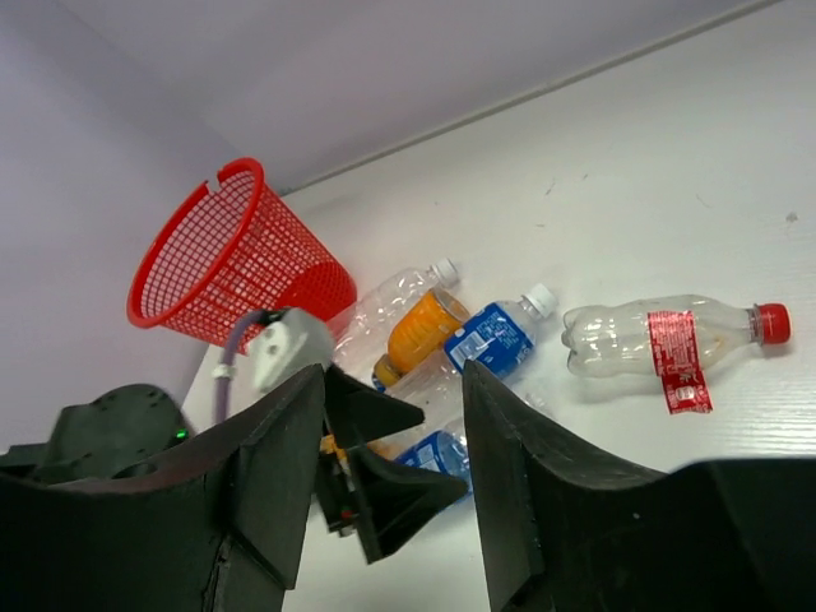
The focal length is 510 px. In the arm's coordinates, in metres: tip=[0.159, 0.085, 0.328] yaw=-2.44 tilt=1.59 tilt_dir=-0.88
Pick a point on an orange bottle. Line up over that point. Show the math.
Orange bottle: at (437, 315)
Spot straight below the gripper: (678, 579)
Offset right in the image ≈ -0.135 m
Offset up in the image ≈ 0.253 m
Image right, in the arm's axes = (cos(yaw), sin(yaw)) = (cos(-2.44), sin(-2.44)) = (-0.764, -0.645)
Image up, in the arm's axes = (-sin(yaw), cos(yaw)) = (0.645, -0.764)
Move = offset right × image right + offset up × image up = -0.135 × (-0.764, -0.645) + 0.253 × (0.645, -0.764) = (0.266, -0.106) m
Target = tip + move = (0.159, 0.085) + (0.266, -0.106) = (0.425, -0.021) m
Length of the move = √(0.266² + (-0.106)²) = 0.286 m
Lined up before moving (within 0.02 m)? 0.286 ≥ 0.02, so no
